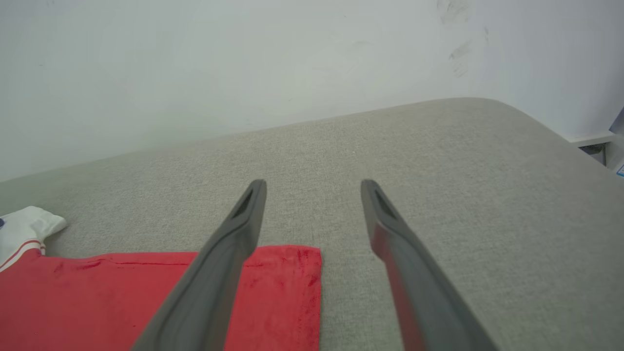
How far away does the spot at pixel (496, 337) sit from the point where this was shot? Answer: 13.9 centimeters
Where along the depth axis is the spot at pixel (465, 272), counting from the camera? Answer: 16.9 centimeters
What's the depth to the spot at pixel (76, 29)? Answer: 42.4 centimeters
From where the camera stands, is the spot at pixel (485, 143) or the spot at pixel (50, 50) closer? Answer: the spot at pixel (485, 143)
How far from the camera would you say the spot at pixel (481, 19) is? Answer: 44.9 centimeters
